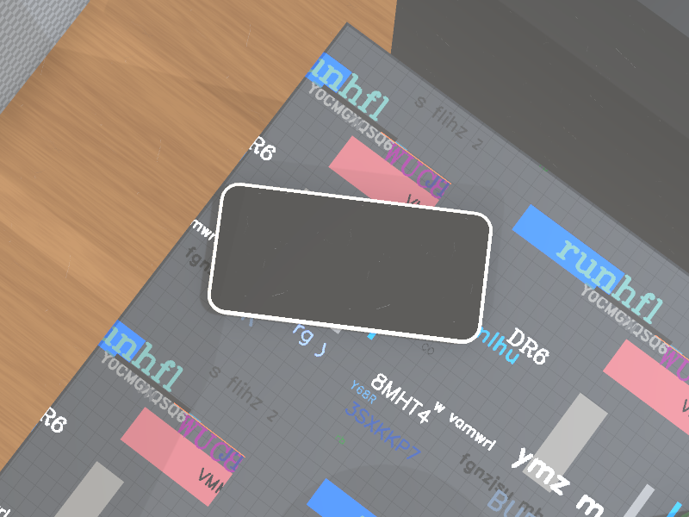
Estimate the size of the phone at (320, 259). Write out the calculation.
Physical size: about 15.7 cm
Endpoints: (214, 246), (486, 280)
Size in pixels = sqrt((486 - 214)^2 + (280 - 246)^2) = 274 px
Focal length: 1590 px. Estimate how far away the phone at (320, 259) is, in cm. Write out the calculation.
Depth = focal length * physical size / size in pixels = 1590 * 15.7 / 274 = 91.1 cm
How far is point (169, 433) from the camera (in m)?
0.91
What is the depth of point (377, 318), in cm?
91.1
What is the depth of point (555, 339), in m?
0.92
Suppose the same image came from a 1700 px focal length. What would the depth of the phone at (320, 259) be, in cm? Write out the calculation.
Depth = focal length * physical size / size in pixels = 1700 * 15.7 / 274 = 97.4 cm
